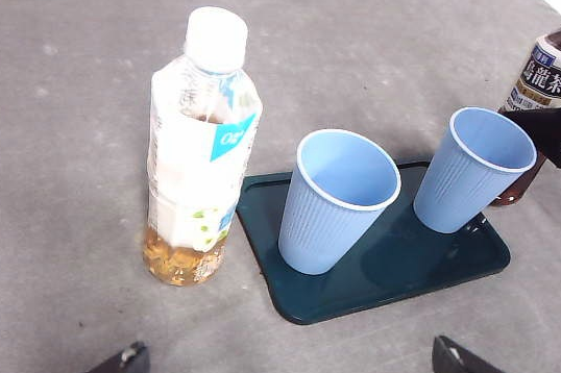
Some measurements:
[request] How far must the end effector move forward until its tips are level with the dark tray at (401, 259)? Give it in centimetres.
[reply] That'd be 31 centimetres.
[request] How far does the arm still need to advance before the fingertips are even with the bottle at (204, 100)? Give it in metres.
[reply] It's 0.16 metres.
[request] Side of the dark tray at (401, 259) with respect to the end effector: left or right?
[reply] Pretty sure it's right.
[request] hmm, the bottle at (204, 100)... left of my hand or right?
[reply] Should be left.
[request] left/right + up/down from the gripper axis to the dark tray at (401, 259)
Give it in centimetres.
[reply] Move 10 centimetres to the right and 11 centimetres down.
